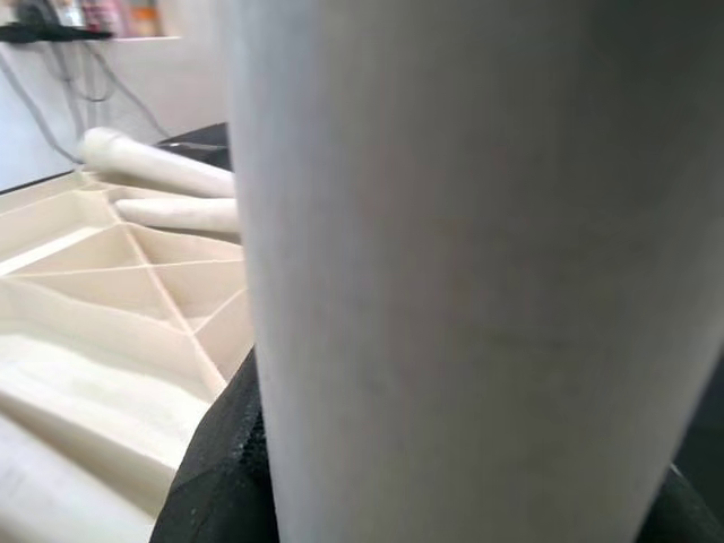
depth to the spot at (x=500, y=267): 49 millimeters
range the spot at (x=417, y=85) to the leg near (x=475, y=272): 20 millimeters
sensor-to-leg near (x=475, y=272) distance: 49 millimeters
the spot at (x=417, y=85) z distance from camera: 46 millimeters
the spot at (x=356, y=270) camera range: 52 millimeters
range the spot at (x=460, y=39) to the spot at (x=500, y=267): 23 millimeters
